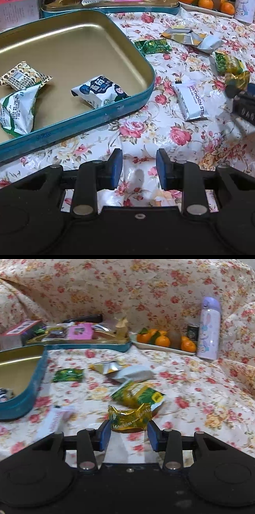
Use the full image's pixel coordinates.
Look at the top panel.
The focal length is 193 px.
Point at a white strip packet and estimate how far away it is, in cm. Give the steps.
Pixel: (191, 101)
Opposite edges: (179, 104), (201, 96)
Span in the image = √((201 - 179)² + (104 - 96)²) = 23 px
Actual span ≈ 3.1 cm
Distance from the camera = focal length × actual span / span in the image = 193 × 3.1 / 23 = 26.0 cm
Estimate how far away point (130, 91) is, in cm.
25.0
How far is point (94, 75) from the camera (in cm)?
25.7
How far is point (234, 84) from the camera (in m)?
0.259
